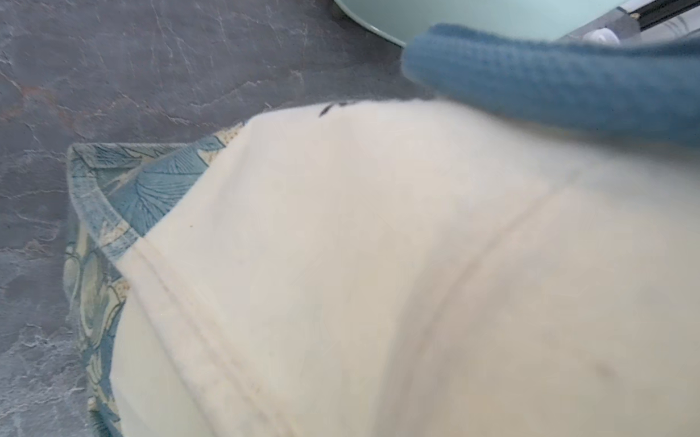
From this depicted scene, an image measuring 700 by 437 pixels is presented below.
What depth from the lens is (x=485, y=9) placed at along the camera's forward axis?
1.036 feet

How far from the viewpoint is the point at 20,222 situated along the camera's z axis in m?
0.179

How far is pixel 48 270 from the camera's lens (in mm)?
185

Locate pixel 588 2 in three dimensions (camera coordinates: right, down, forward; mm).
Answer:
(173, -152, 319)

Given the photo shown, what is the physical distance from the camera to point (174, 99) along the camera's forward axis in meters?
0.239

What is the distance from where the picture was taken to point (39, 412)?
0.176 meters

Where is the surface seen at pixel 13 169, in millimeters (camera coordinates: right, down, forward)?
(-184, -25, 180)

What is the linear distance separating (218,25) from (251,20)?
0.028 metres

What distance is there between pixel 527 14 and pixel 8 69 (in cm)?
36.2

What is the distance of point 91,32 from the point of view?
21.2cm

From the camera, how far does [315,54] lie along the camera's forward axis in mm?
313

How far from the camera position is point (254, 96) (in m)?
0.275

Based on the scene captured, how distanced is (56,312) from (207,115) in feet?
0.482

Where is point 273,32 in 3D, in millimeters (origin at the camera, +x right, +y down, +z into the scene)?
(-61, -138, 292)

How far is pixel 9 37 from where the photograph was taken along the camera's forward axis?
0.185 metres
